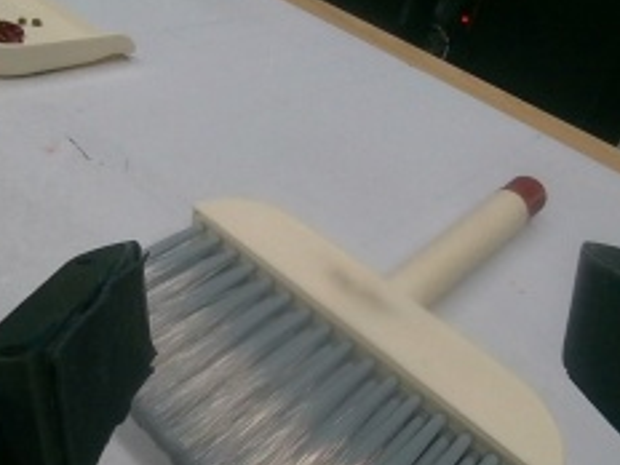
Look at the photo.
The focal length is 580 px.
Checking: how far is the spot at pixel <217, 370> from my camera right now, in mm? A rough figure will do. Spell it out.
One hundred eighty-three millimetres.
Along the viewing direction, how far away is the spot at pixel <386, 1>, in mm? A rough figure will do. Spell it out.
One thousand five hundred eighty-five millimetres.
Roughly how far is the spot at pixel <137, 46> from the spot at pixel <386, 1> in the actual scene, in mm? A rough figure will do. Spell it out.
One thousand three hundred thirty-three millimetres.
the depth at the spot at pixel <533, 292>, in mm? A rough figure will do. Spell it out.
Two hundred seventy-two millimetres.
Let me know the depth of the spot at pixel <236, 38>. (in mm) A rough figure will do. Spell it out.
Four hundred forty millimetres.
